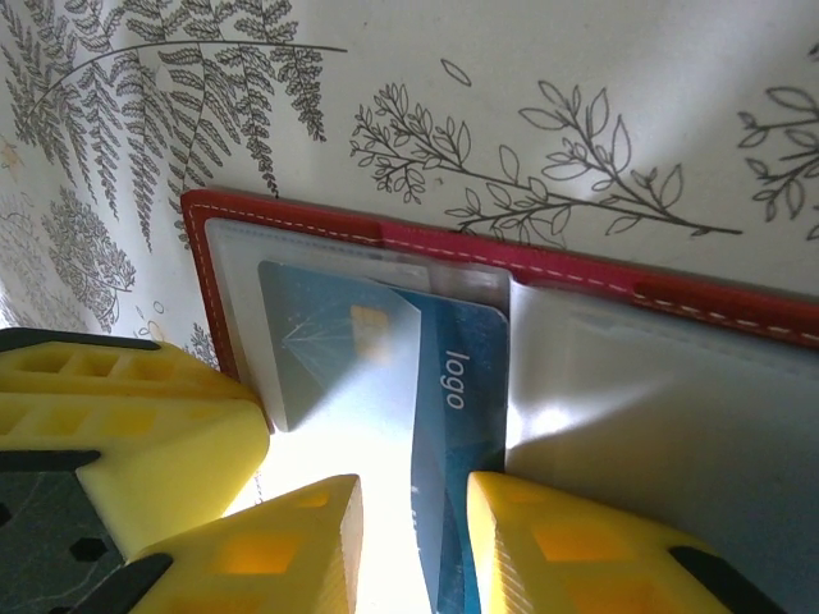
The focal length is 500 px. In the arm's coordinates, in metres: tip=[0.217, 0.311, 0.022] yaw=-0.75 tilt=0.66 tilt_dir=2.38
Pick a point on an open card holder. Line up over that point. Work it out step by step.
Open card holder: pixel (717, 310)
Going straight down, the gripper lands at: (441, 474)
Error right in the picture ≈ 0.038 m
Error up in the picture ≈ 0.045 m
Picture right, in the arm's axes = (cos(yaw), sin(yaw)) = (cos(-0.75), sin(-0.75)) = (0.732, -0.682)
Picture up, in the arm's axes = (-sin(yaw), cos(yaw)) = (0.682, 0.732)
Move = error right × picture right + error up × picture up = 0.038 × (0.732, -0.682) + 0.045 × (0.682, 0.732) = (0.059, 0.007) m
Target = tip + move = (0.217, 0.311) + (0.059, 0.007) = (0.276, 0.318) m
Distance to move = √(0.059² + 0.007²) = 0.059 m
Lined up before moving (within 0.02 m)? 0.059 ≥ 0.02, so no
